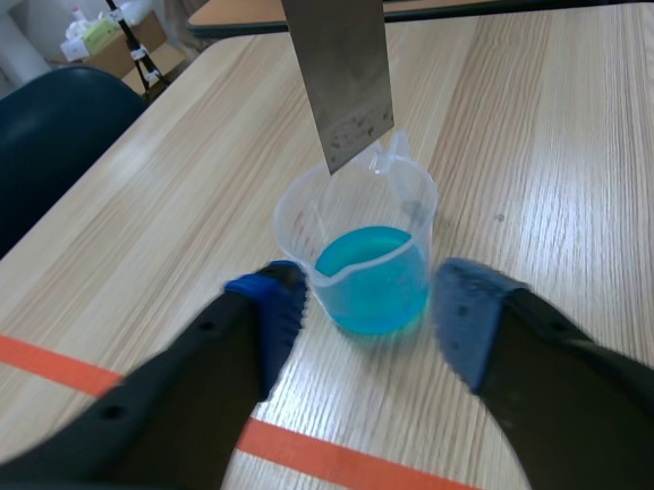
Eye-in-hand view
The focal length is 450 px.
> In this picture, how far from the camera is the spot at pixel (x=85, y=277)?
0.407 m
> Given the spot at pixel (x=245, y=213) and the spot at pixel (x=593, y=231), return the one farther from the camera.
the spot at pixel (x=245, y=213)
> Let me know the depth of the spot at pixel (x=408, y=121).
0.436 m
> 3 m — is the spot at pixel (x=62, y=61) closer than that to the camera?
yes
> The spot at pixel (x=639, y=269): less than 0.6 m from camera?
yes
